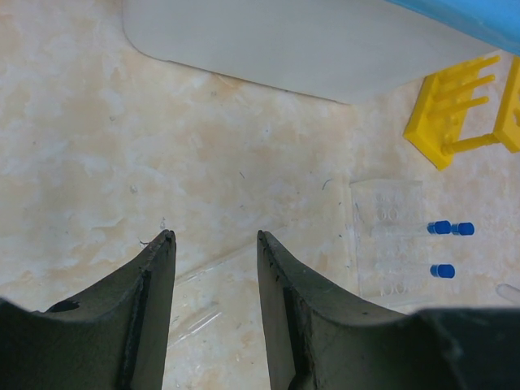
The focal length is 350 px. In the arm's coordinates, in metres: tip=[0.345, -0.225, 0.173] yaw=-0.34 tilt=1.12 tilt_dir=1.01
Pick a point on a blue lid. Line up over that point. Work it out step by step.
Blue lid: pixel (510, 23)
Spot straight below the gripper: (140, 253)
Gap right in the image ≈ 0.189 m
Gap up in the image ≈ 0.140 m
Image right, in the arm's axes = (cos(yaw), sin(yaw)) = (cos(-0.34), sin(-0.34)) = (0.943, -0.333)
Image up, in the arm's axes = (-sin(yaw), cos(yaw)) = (0.333, 0.943)
Move = gap right × image right + gap up × image up = 0.189 × (0.943, -0.333) + 0.140 × (0.333, 0.943) = (0.225, 0.069) m
Target = tip + move = (0.345, -0.225) + (0.225, 0.069) = (0.570, -0.156) m
Distance to move = √(0.225² + 0.069²) = 0.235 m
Lined up before moving (within 0.02 m)? 0.235 ≥ 0.02, so no
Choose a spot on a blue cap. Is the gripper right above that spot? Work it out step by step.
Blue cap: pixel (441, 270)
Spot straight below the gripper: (140, 253)
Gap right in the image ≈ 0.258 m
Gap up in the image ≈ -0.015 m
Image right, in the arm's axes = (cos(yaw), sin(yaw)) = (cos(-0.34), sin(-0.34)) = (0.943, -0.333)
Image up, in the arm's axes = (-sin(yaw), cos(yaw)) = (0.333, 0.943)
Move = gap right × image right + gap up × image up = 0.258 × (0.943, -0.333) + (-0.015) × (0.333, 0.943) = (0.238, -0.100) m
Target = tip + move = (0.345, -0.225) + (0.238, -0.100) = (0.583, -0.325) m
Distance to move = √(0.238² + (-0.100)²) = 0.258 m
Lined up (within 0.02 m)? 0.258 ≥ 0.02, so no
